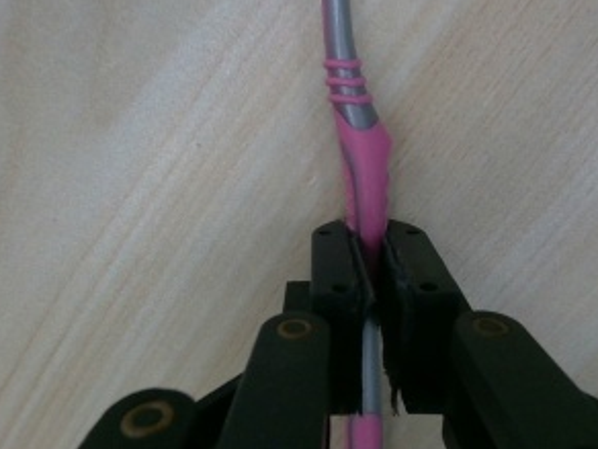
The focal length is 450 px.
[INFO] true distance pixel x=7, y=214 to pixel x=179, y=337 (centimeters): 5.2
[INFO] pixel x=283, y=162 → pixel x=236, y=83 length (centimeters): 2.1
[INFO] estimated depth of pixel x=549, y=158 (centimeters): 10.0
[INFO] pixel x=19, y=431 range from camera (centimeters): 13.2
